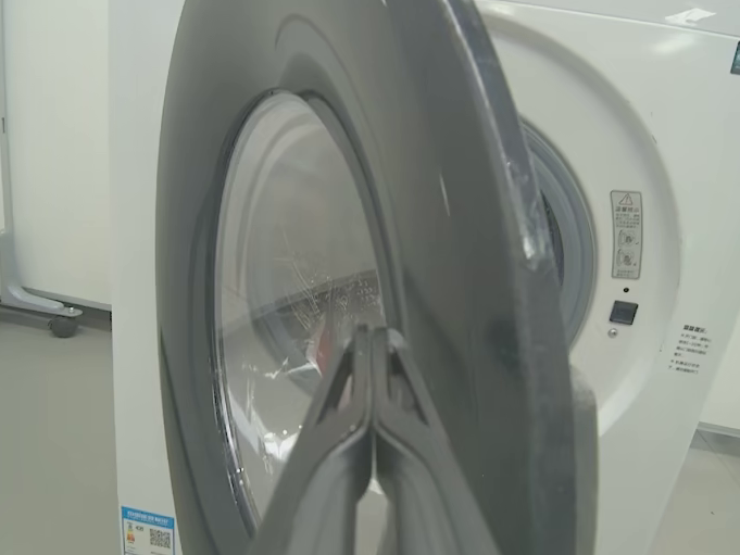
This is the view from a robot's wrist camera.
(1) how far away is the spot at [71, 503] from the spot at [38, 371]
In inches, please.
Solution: 16.4 in
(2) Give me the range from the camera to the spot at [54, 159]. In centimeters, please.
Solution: 112.8 cm
